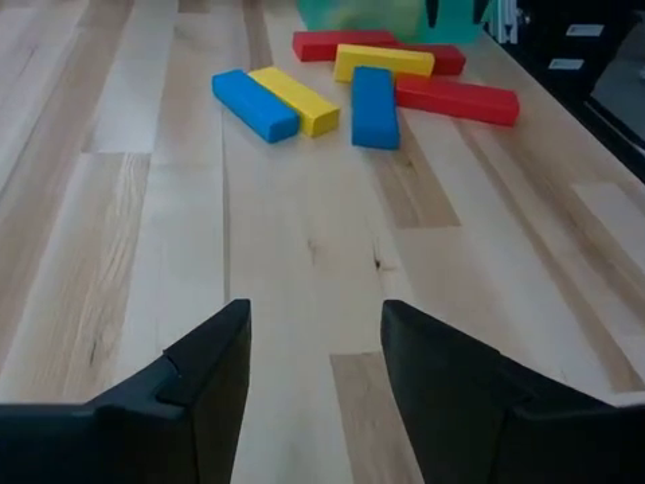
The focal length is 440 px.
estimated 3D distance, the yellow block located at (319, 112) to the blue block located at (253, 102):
0.045 meters
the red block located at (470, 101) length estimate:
0.090 meters
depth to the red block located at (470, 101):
0.316 meters
